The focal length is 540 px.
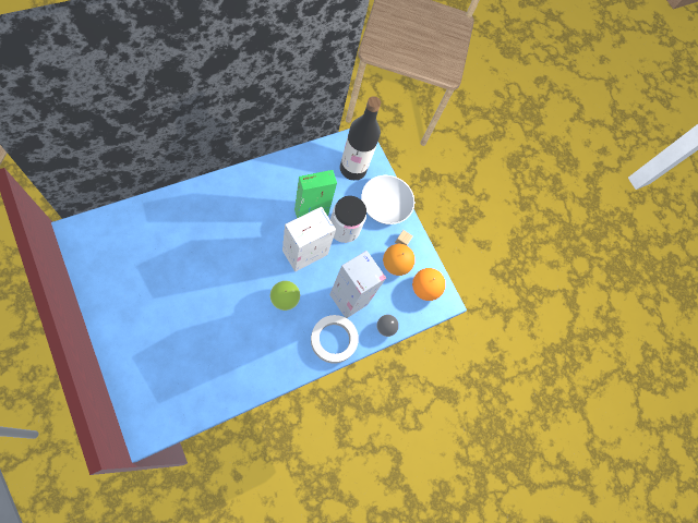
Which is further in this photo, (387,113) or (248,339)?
(387,113)

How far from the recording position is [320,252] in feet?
4.381

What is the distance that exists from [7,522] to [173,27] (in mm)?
1358

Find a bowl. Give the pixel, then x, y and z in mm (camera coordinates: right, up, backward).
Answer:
[388, 199], at (109, 167, -1475)

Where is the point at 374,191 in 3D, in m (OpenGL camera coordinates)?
(0.070, 0.191, -1.471)

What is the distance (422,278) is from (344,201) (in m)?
0.272

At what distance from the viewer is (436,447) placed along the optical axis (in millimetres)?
2166

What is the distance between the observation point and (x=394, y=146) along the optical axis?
2.612m

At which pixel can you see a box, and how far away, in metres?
[315, 192], 1.278 metres

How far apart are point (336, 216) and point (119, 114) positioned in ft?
1.858

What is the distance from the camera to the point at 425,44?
226.2cm

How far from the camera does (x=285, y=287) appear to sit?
1286 millimetres

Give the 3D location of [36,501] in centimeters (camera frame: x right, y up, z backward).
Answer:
(-108.1, -83.2, -190.6)

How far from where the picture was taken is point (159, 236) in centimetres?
134.9

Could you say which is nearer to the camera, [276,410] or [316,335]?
[316,335]

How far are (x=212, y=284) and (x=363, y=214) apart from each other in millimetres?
407

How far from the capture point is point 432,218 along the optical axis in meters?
2.511

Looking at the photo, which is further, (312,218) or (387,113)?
(387,113)

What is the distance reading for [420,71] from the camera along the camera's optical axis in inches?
86.98
